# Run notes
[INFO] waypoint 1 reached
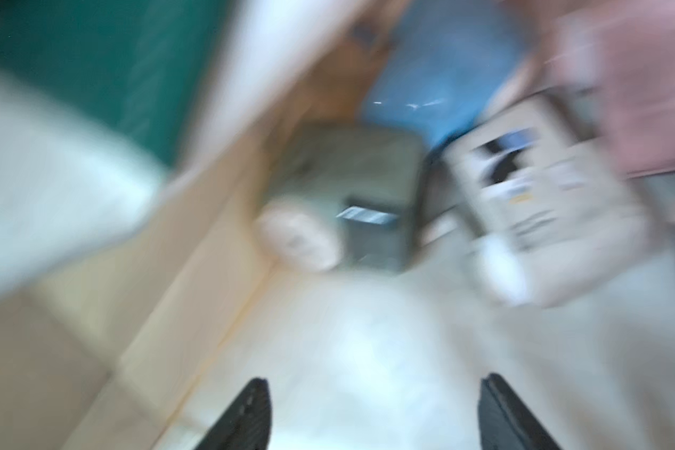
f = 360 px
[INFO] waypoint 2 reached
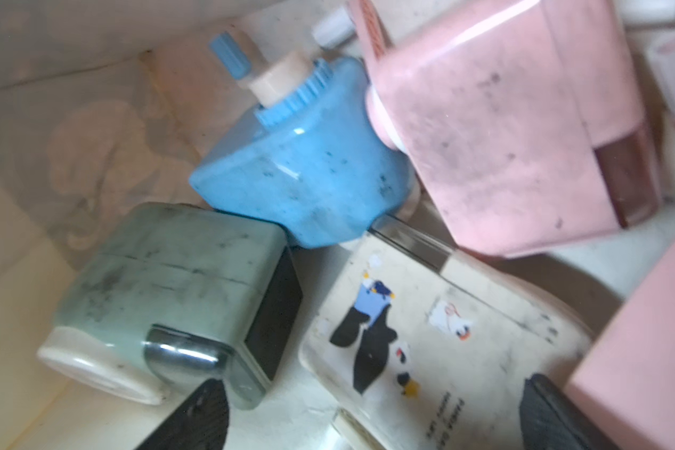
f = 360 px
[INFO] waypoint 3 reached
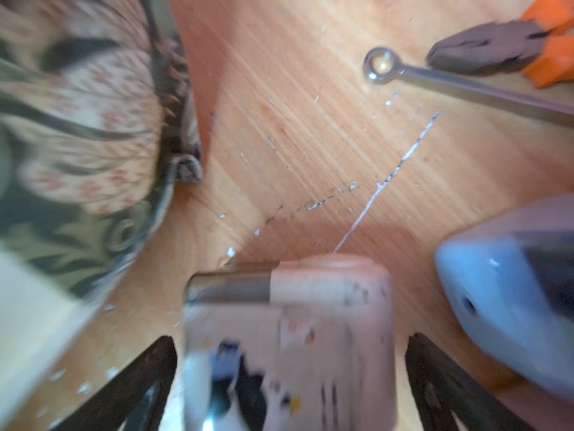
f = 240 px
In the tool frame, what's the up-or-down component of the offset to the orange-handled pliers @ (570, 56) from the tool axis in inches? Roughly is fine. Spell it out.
four inches up
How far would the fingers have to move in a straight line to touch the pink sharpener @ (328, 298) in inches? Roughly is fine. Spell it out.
one inch
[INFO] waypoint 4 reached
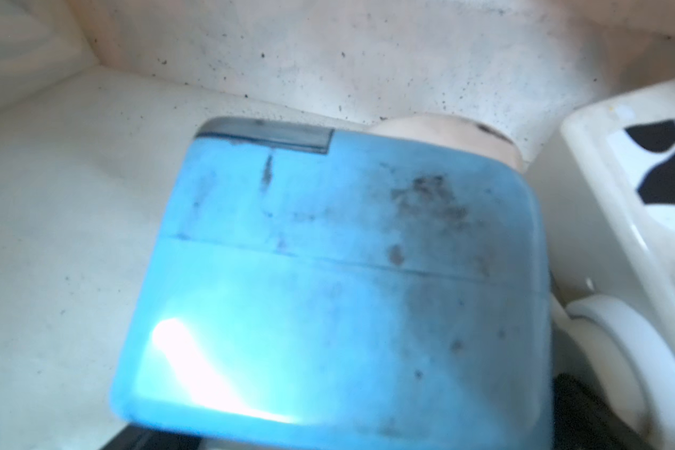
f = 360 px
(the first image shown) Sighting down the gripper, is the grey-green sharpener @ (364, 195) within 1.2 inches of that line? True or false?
true
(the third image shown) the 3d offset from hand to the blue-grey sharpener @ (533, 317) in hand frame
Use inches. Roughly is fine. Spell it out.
three inches right, then one inch up, then zero inches back
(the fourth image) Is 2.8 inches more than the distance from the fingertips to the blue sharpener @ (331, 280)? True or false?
true
